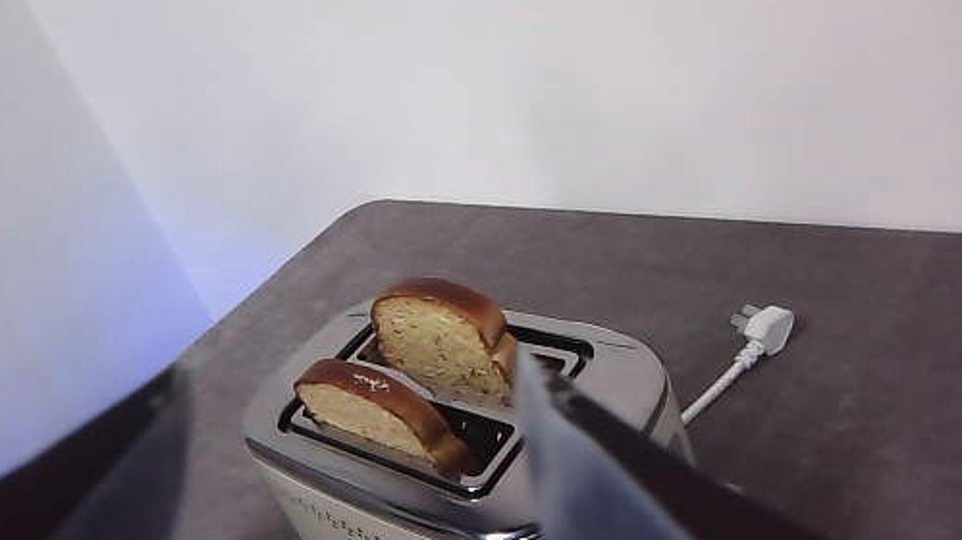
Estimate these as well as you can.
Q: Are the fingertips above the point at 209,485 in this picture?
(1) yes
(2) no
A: 1
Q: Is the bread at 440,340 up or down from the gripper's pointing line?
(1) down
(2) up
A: 1
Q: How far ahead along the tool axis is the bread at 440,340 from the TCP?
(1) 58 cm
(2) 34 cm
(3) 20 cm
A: 2
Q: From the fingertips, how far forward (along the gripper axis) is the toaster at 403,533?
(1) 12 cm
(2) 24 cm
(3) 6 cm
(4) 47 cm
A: 2
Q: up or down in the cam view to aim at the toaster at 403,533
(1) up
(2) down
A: 2
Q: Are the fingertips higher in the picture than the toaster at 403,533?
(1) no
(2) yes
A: 2
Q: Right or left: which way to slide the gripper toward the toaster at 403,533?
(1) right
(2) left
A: 1
